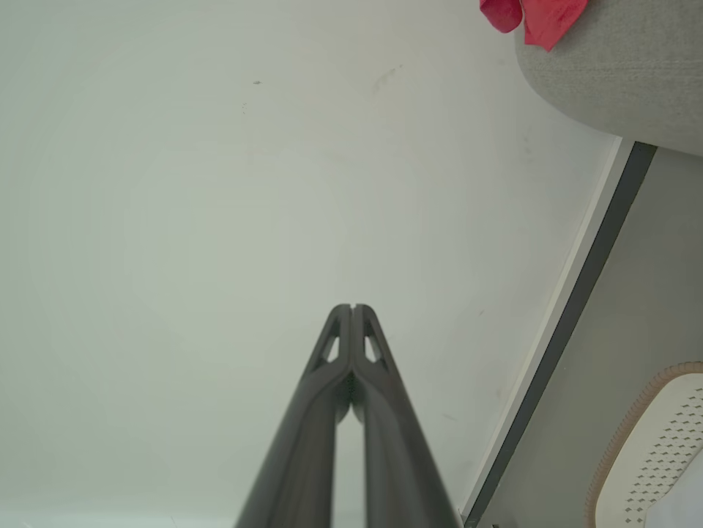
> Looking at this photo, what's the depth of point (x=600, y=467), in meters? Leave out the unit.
0.407
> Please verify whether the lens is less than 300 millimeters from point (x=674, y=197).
No
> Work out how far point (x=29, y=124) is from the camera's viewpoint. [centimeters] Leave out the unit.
47.8
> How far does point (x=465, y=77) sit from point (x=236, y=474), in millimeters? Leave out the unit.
925
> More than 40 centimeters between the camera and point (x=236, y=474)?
Yes
